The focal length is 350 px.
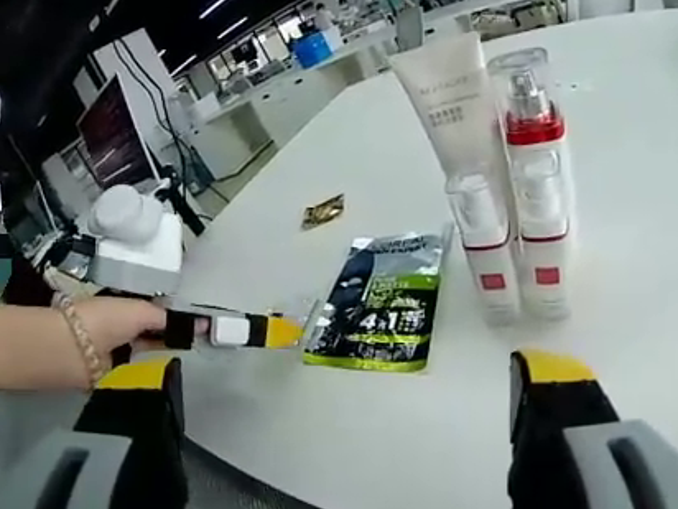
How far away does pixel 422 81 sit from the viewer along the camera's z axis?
0.189m

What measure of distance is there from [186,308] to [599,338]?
28.4 cm

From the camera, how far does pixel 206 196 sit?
361.5 centimetres

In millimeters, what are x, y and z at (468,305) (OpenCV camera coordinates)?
(102, 43, 260)

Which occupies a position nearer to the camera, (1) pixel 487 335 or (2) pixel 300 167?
(1) pixel 487 335

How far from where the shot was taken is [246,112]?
3.611 metres

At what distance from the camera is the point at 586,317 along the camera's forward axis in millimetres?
194

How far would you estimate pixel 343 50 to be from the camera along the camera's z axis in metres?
2.621

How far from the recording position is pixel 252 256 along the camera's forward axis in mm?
500

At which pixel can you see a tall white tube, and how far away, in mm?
(440, 96), 190 mm

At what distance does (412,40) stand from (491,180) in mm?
2047

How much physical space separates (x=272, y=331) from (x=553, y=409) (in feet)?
0.714

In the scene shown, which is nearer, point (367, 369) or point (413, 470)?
point (413, 470)

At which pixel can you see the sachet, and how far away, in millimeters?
[382, 290], 315 millimeters

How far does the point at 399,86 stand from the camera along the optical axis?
0.860m

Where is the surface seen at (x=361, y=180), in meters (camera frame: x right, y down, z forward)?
(0.034, -0.112, 0.516)

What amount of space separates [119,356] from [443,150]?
273 millimetres

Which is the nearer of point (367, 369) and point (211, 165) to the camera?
point (367, 369)

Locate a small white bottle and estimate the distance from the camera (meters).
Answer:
[479,244], 0.183 meters

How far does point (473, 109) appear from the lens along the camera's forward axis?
0.186 meters
